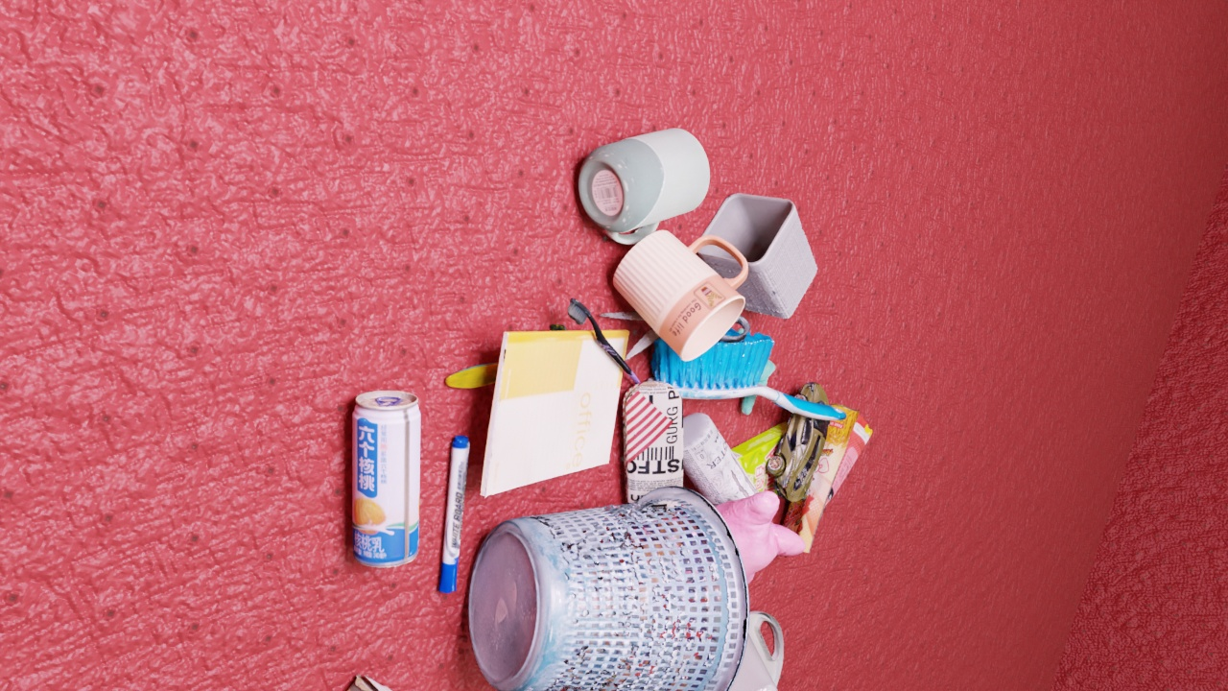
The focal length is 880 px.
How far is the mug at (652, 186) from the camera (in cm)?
84.0
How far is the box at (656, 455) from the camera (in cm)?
93.7
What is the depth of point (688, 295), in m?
0.824
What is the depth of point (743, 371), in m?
0.986
